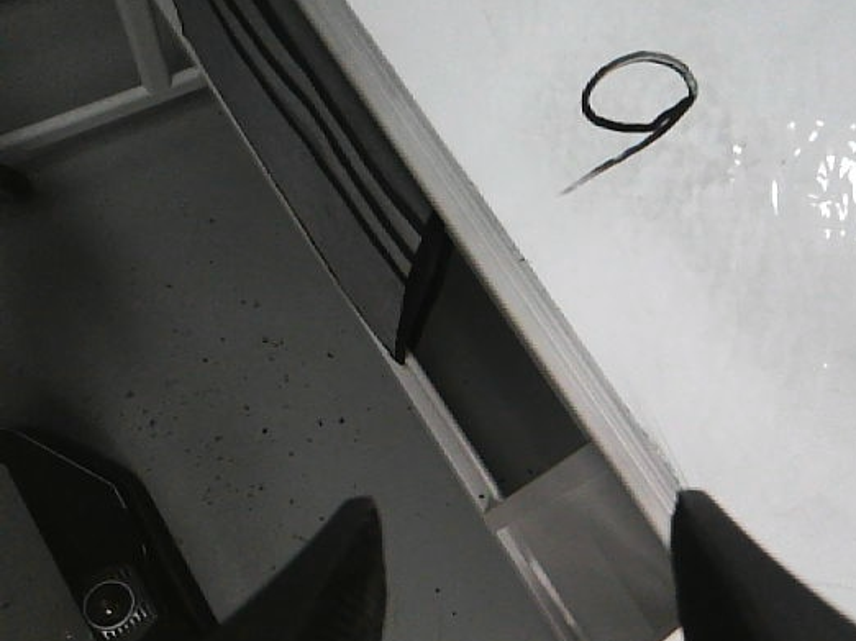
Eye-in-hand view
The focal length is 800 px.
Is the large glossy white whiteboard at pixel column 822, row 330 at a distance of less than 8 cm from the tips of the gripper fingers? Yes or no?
No.
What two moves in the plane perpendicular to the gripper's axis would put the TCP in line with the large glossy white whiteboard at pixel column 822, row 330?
Right by 10.3 cm, then down by 2.6 cm.
